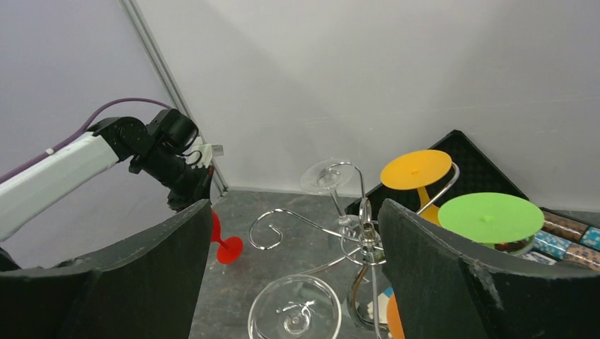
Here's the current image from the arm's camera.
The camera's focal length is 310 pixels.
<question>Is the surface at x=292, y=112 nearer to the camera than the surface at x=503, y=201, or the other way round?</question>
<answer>surface at x=503, y=201</answer>
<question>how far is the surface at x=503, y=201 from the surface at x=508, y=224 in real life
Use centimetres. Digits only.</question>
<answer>3.4</answer>
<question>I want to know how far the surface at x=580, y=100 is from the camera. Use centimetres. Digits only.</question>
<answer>54.0</answer>
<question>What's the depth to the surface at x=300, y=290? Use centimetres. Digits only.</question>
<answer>24.4</answer>
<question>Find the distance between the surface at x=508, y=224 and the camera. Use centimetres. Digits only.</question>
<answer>23.7</answer>
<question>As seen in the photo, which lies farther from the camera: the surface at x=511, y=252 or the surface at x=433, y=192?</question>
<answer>surface at x=433, y=192</answer>
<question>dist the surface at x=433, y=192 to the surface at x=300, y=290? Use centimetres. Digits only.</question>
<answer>19.2</answer>
